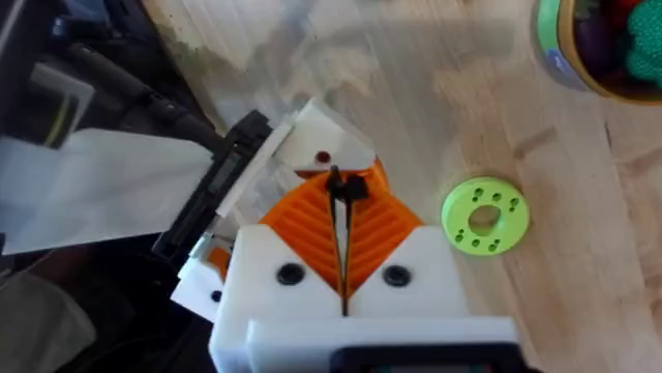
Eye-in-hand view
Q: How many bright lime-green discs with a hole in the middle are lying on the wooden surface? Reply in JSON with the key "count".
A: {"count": 1}
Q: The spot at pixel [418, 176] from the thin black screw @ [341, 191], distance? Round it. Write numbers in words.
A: Twenty-five centimetres
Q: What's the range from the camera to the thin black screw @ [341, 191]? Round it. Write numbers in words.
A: Eighteen centimetres
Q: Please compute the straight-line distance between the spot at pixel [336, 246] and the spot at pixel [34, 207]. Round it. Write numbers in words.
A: Twelve centimetres
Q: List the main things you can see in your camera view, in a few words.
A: Orange and white gripper, green ring with holes, container of colourful items, wooden tabletop, black and white equipment
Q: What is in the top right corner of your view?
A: It is a round container holding dark purple, red and bumpy green items that look like toy vegetables.
